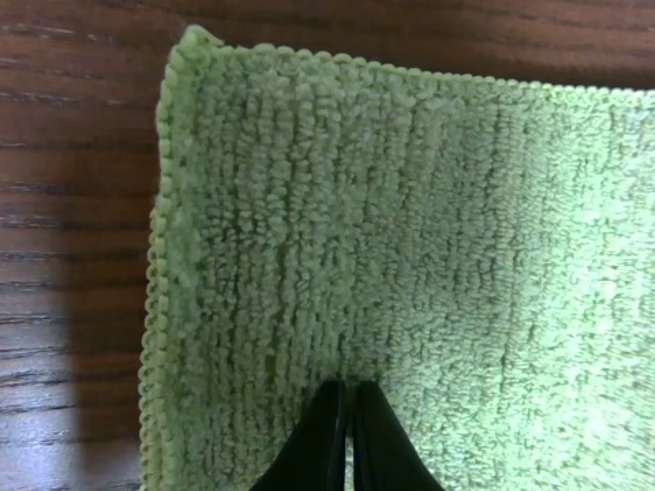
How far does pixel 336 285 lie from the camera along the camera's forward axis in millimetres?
87

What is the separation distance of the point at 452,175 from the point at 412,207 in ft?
0.035

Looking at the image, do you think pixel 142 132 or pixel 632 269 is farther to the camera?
pixel 632 269

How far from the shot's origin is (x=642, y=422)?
4.35 inches

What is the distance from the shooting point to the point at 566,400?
10.4cm

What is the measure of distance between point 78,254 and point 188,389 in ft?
0.103

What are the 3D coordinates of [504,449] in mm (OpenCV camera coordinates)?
(42, 48, 102)

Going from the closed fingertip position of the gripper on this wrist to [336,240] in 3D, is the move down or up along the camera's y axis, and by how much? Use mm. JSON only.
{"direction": "up", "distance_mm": 35}

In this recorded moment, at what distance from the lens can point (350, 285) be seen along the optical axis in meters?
0.088

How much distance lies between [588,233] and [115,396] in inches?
4.13

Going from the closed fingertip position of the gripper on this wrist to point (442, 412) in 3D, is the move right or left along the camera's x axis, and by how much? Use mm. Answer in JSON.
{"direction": "right", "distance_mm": 23}

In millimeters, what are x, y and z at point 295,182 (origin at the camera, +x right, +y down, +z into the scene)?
(-6, -12, 83)

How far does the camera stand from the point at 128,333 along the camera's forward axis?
0.272 feet

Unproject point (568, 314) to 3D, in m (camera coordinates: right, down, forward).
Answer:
(0.056, 0.016, 0.100)

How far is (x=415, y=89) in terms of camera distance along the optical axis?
85 mm

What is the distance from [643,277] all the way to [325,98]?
0.088 metres

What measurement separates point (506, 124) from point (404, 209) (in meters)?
0.028

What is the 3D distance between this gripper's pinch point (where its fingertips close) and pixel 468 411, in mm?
29

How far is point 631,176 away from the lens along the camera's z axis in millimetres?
98

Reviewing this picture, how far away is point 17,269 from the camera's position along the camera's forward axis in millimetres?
76

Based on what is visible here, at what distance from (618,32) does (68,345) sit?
135mm

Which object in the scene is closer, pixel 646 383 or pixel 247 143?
pixel 247 143

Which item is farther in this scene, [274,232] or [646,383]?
[646,383]

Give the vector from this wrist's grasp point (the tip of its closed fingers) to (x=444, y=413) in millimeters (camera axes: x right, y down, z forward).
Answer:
(23, 4, 2)

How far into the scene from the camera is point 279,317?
3.39 inches
